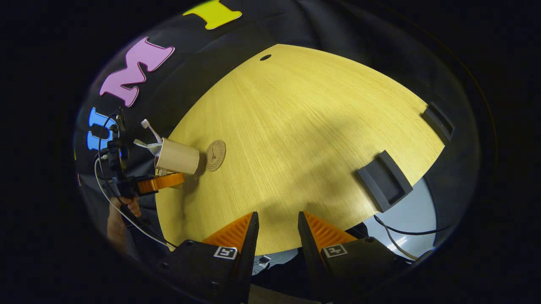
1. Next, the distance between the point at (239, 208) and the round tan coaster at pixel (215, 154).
About 186 millimetres.
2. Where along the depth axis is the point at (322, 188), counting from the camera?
About 186 millimetres.
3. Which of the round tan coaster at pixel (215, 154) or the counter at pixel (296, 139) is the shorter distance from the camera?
The counter.
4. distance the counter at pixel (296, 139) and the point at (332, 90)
About 147 millimetres.
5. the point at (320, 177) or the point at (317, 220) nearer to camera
The point at (317, 220).
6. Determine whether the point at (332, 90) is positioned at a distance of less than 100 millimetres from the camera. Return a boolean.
False
